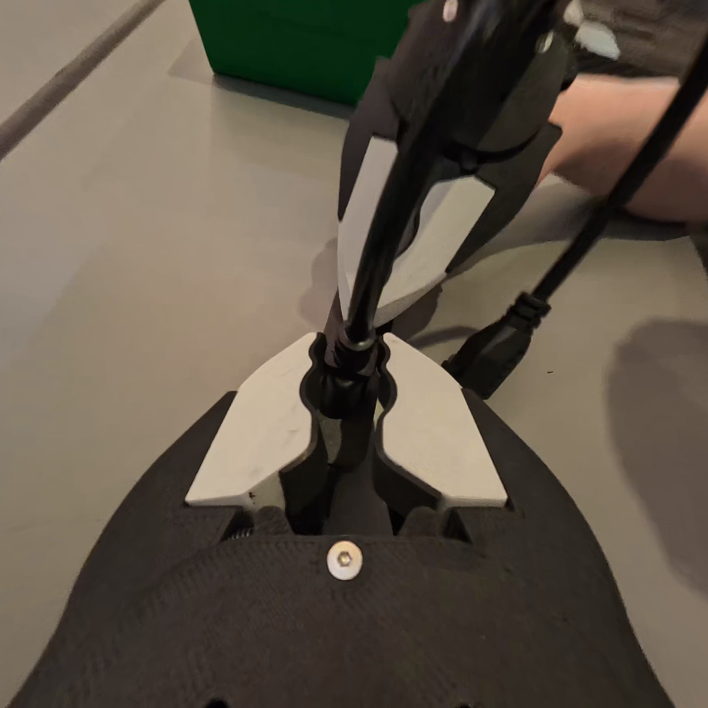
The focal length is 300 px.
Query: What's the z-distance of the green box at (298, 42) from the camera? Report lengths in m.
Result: It's 0.256 metres away.
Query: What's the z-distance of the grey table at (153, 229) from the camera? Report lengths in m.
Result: It's 0.212 metres away.
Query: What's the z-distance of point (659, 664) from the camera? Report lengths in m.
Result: It's 0.145 metres away.
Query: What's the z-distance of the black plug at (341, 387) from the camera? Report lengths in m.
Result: It's 0.134 metres away.
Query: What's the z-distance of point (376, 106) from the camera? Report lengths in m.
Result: It's 0.141 metres away.
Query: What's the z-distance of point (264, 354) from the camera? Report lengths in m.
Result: It's 0.185 metres away.
